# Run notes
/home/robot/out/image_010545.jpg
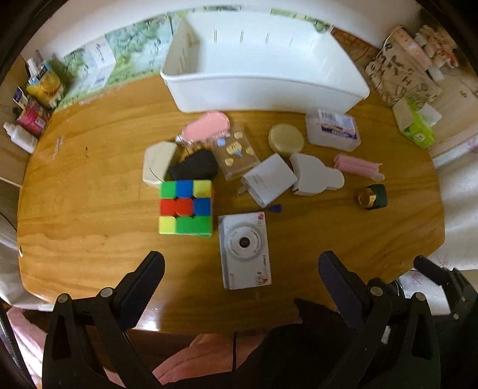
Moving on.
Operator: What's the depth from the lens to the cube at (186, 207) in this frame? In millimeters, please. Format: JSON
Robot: {"value_mm": 230}
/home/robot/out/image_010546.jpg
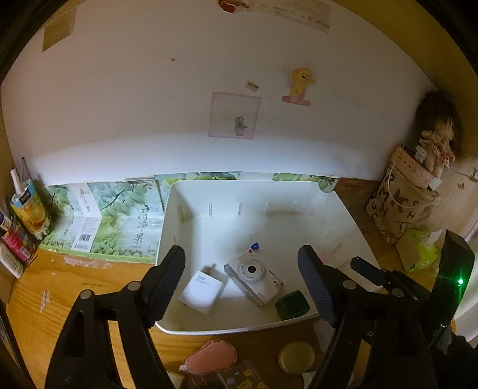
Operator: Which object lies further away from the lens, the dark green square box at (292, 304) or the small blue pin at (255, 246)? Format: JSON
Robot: {"value": "small blue pin"}
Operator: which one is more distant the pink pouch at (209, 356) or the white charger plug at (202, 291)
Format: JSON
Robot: {"value": "white charger plug"}
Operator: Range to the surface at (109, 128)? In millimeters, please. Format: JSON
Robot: {"value_mm": 221}
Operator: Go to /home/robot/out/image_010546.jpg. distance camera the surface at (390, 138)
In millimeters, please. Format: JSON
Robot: {"value_mm": 305}
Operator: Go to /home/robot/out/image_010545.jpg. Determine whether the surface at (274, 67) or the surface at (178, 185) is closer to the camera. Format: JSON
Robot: {"value": "surface at (178, 185)"}
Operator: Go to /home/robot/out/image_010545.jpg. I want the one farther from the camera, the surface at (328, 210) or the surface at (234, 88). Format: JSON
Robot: {"value": "surface at (328, 210)"}
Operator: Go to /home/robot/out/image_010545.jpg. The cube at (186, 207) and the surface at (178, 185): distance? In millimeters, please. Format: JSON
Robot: {"value_mm": 31}
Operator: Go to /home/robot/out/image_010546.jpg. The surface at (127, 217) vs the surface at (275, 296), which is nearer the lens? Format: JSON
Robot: {"value": "surface at (275, 296)"}
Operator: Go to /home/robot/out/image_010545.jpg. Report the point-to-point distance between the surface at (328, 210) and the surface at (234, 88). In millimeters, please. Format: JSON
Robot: {"value_mm": 262}
